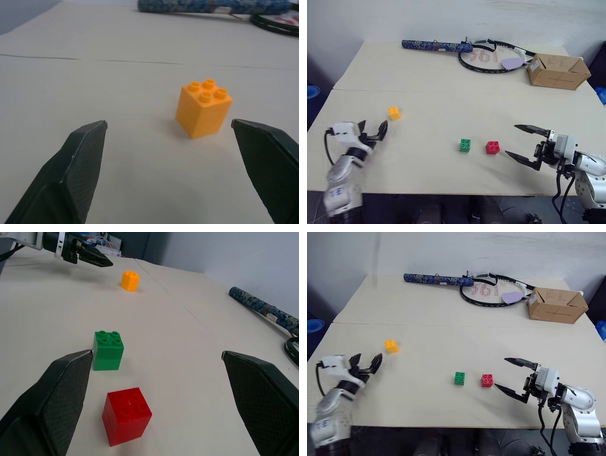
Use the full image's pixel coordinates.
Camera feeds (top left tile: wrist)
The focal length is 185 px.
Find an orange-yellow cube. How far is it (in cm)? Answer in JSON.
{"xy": [204, 108], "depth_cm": 13.6}
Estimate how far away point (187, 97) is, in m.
0.149
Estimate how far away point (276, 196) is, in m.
0.066
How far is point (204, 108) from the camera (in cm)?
13.6
